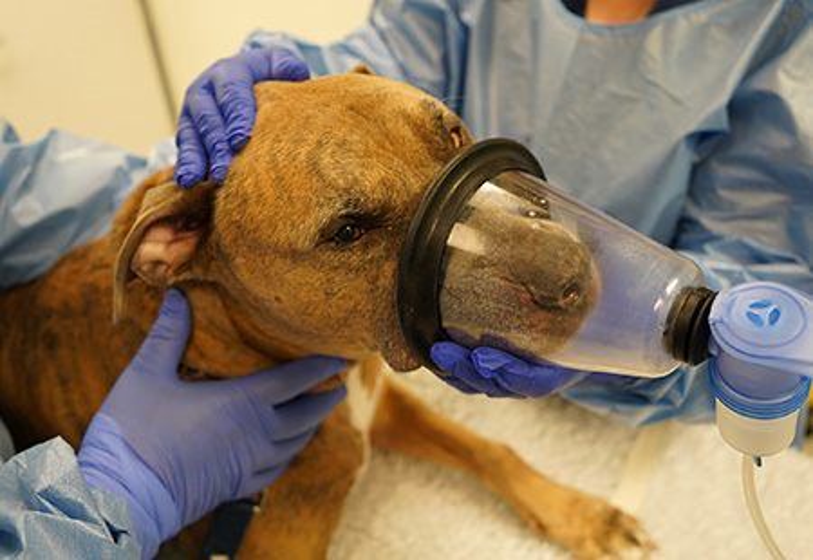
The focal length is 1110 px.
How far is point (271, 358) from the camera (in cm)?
75.5
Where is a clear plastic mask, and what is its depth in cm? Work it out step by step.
Position in the image: (537, 273)
Endpoints: (414, 226), (682, 335)
Span in the image = sqrt((682 - 414)**2 + (335 - 226)**2) = 289 px
Actual span ~ 15.4 cm
Distance = focal length * actual span / span in the image = 1110 * 15.4 / 289 = 59.1 cm
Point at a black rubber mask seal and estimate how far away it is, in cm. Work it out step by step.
Position in the image: (439, 232)
Endpoints: (403, 336), (490, 140)
Span in the image = sqrt((490 - 403)**2 + (336 - 140)**2) = 214 px
Actual span ~ 11.6 cm
Distance = focal length * actual span / span in the image = 1110 * 11.6 / 214 = 60.2 cm
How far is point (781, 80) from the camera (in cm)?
77.6
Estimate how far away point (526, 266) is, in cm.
58.3
